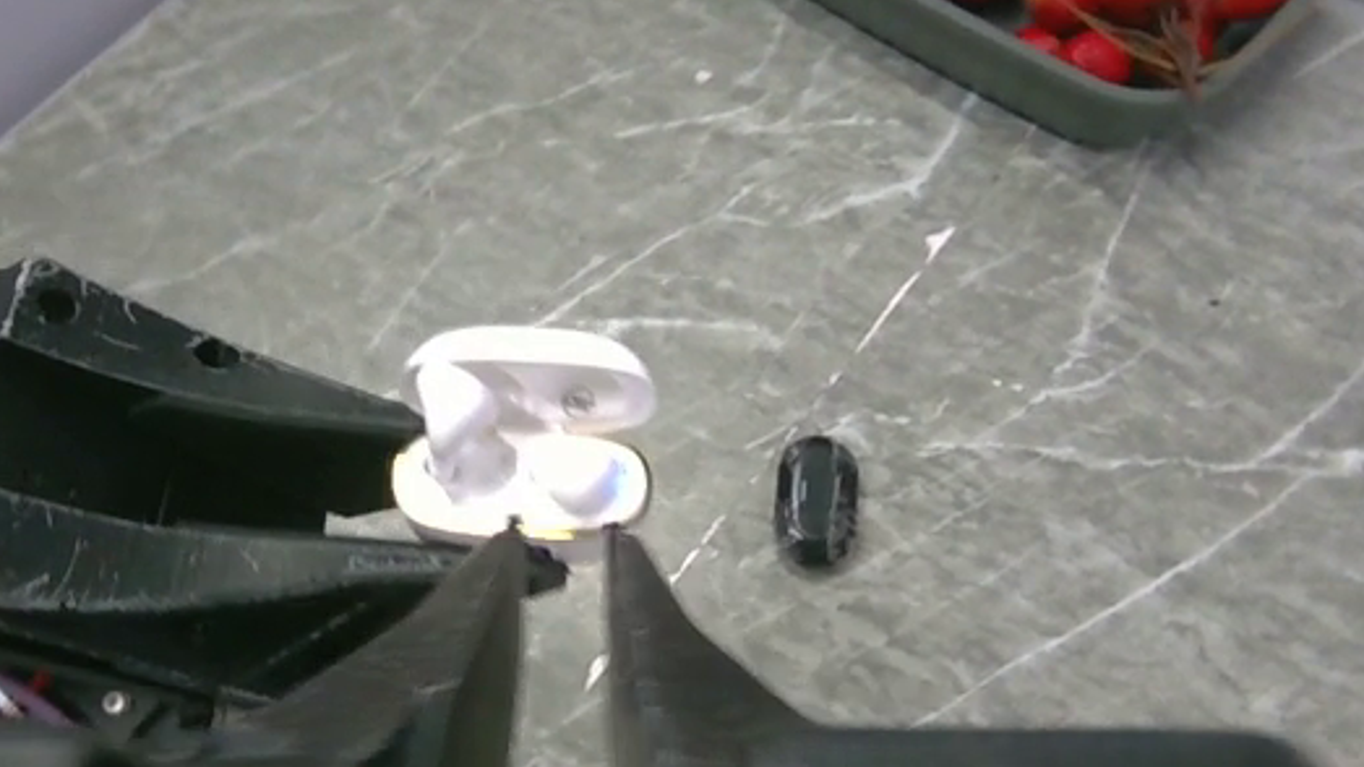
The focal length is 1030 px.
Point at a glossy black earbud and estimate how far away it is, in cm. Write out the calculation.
Location: (812, 499)
Opposite edges: (817, 434), (817, 570)
Size in pixels = 570 - 434 = 136 px
True size ≈ 6.7 cm
Depth = focal length × true size / size in pixels = 1030 × 6.7 / 136 = 50.7 cm
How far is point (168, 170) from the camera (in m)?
0.630
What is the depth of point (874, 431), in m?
0.535
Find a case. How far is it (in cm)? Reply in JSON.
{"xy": [520, 455], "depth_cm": 21.5}
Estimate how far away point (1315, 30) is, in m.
0.620
